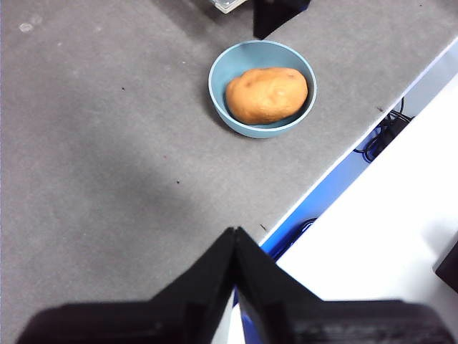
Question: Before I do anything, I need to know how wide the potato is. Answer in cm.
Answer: 6.2

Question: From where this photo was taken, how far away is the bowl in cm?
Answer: 38.3

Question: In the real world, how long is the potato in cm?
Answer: 9.2

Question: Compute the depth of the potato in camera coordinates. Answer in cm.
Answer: 35.1

